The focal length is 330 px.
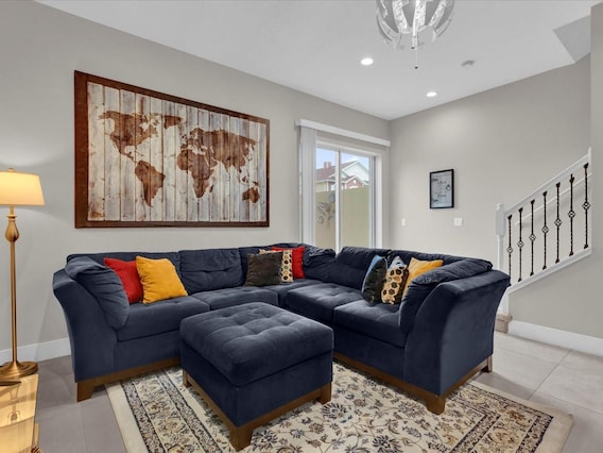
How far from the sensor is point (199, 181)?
11.7 feet

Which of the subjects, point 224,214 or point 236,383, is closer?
point 236,383

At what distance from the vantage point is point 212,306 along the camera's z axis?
273 cm

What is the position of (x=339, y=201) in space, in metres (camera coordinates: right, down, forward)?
(0.62, -0.41, 5.30)

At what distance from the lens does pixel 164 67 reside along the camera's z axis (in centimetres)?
335

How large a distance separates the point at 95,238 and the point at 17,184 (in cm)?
81

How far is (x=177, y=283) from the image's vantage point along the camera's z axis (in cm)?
286

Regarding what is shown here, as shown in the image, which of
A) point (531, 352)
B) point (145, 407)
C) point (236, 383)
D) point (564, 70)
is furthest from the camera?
point (564, 70)

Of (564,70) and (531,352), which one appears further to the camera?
(564,70)

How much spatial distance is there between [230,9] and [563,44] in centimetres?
324

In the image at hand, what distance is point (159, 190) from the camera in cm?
332

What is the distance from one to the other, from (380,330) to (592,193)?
233 cm

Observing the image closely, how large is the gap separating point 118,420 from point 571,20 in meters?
4.63

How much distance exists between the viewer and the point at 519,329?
10.6 feet

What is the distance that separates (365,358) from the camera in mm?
2300

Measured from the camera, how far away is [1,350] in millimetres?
2606

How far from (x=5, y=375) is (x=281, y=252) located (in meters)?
2.34

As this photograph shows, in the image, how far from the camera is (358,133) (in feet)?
16.8

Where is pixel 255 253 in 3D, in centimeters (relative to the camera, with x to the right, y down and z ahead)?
(-51, 30, 364)

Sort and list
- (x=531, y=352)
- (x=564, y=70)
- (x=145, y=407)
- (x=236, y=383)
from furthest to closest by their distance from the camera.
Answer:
(x=564, y=70) > (x=531, y=352) > (x=145, y=407) > (x=236, y=383)

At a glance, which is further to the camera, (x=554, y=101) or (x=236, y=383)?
(x=554, y=101)

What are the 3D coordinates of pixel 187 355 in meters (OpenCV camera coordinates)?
(-0.73, 0.83, 2.14)

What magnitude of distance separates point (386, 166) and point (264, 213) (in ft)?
8.52
